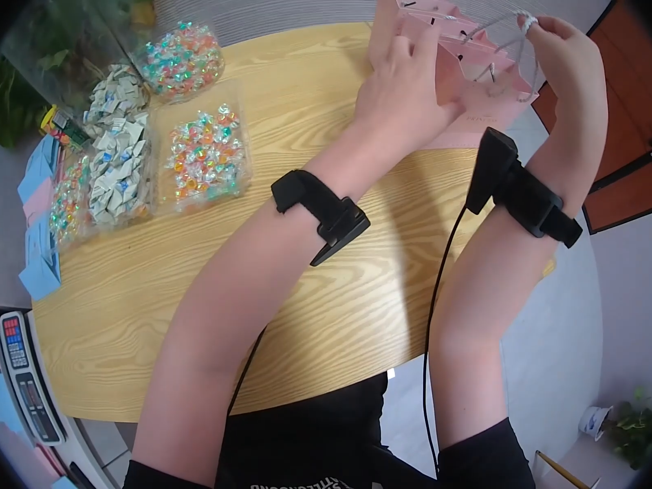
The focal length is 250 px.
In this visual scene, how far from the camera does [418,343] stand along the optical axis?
0.27 m

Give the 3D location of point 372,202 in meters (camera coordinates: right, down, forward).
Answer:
(0.055, -0.050, 0.295)

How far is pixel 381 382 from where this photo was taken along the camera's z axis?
40.2 centimetres

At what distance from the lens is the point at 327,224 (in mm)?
176

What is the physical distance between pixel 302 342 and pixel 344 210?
0.16 metres

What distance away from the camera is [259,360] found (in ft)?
0.84

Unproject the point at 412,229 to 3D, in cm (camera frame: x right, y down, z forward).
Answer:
(10.4, -1.8, 29.1)

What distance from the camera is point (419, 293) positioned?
280 mm

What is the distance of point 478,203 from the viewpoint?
179 mm

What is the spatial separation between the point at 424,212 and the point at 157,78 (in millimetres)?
438

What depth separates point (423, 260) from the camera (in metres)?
0.29

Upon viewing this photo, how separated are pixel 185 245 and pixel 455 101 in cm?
34.9

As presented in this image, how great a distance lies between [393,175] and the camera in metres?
0.30

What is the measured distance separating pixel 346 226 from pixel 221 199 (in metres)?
0.18

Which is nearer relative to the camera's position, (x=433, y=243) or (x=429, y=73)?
(x=429, y=73)

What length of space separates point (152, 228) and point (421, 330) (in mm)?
362

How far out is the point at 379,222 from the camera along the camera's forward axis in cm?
29.1

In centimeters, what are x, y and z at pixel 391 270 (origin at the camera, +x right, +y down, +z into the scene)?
(7.6, 3.0, 28.2)

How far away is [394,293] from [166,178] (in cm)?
33.5
